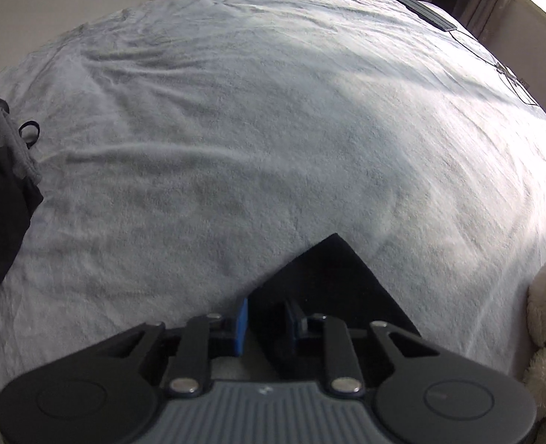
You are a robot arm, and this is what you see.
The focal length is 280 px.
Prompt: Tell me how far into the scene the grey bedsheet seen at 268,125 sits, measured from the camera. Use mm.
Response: Close to 243 mm.

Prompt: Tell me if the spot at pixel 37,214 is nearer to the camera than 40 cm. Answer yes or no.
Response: Yes

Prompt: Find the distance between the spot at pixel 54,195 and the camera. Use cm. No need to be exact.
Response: It's roughly 19 cm from the lens.

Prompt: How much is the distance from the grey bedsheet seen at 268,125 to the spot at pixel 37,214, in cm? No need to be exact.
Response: My estimate is 23 cm.

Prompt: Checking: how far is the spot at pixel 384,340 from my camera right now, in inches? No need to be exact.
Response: Approximately 3 in.

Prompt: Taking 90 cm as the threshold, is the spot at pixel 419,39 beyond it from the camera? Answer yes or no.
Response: No

